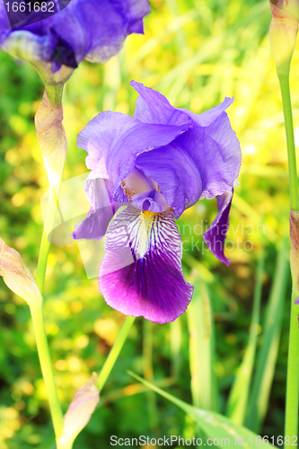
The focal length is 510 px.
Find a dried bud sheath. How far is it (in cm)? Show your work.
Location: (51, 138)
Edge pixels: (45, 91), (57, 183)
Size in the image = sqrt((57 - 45)**2 + (183 - 91)**2) = 93 px
Actual size ~ 4.1 cm
Distance = focal length * actual size / size in the image = 510 * 4.1 / 93 = 22.5 cm
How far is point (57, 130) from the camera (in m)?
0.223
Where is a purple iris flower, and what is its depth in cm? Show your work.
Location: (154, 197)
Edge pixels: (135, 315), (165, 98)
Size in the image = sqrt((165 - 135)**2 + (315 - 98)**2) = 219 px
Actual size ~ 9.7 cm
Distance = focal length * actual size / size in the image = 510 * 9.7 / 219 = 22.6 cm
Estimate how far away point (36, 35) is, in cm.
19.9
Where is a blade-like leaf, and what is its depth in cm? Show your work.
Location: (268, 344)
Edge pixels: (254, 430), (286, 240)
Size in the image = sqrt((286 - 254)**2 + (430 - 240)**2) = 193 px
Actual size ~ 14.1 cm
Distance = focal length * actual size / size in the image = 510 * 14.1 / 193 = 37.3 cm
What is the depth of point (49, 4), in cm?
20.2
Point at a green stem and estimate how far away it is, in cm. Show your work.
Location: (47, 368)
Edge pixels: (36, 305), (59, 436)
Size in the image = sqrt((59 - 36)**2 + (436 - 305)**2) = 133 px
Actual size ~ 6.1 cm
Distance = focal length * actual size / size in the image = 510 * 6.1 / 133 = 23.4 cm
